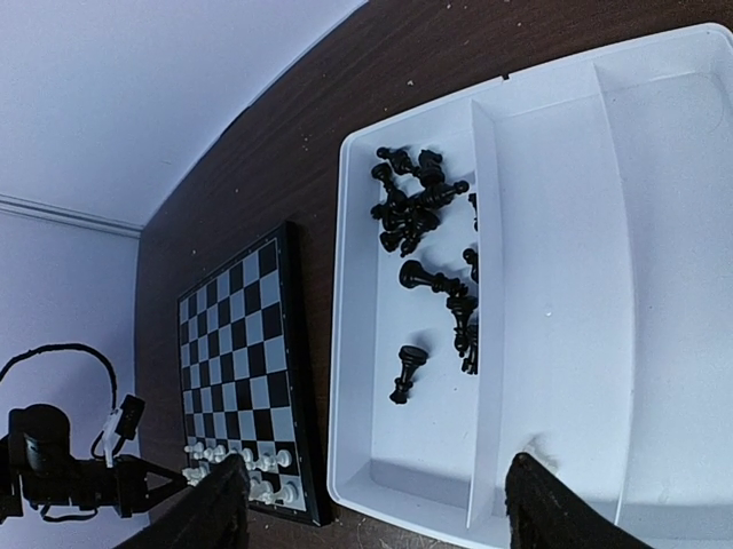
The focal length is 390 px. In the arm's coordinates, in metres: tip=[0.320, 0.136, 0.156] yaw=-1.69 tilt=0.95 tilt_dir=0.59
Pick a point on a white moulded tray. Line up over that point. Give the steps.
White moulded tray: at (593, 154)
Going straight down, the gripper lands at: (548, 413)
Offset right in the picture ≈ 0.047 m
Offset up in the picture ≈ 0.144 m
Picture right, in the arm's axes = (cos(yaw), sin(yaw)) = (cos(-1.69), sin(-1.69)) = (-0.119, -0.993)
Picture up, in the arm's axes = (-sin(yaw), cos(yaw)) = (0.993, -0.119)
Move = offset right · picture right + offset up · picture up = 0.047 · (-0.119, -0.993) + 0.144 · (0.993, -0.119) = (0.137, -0.064) m
Goal = tip + move = (0.320, 0.136) + (0.137, -0.064) = (0.457, 0.072) m
Distance to move = √(0.137² + (-0.064)²) = 0.151 m
Lined up before moving (within 0.02 m)? 0.151 ≥ 0.02, so no
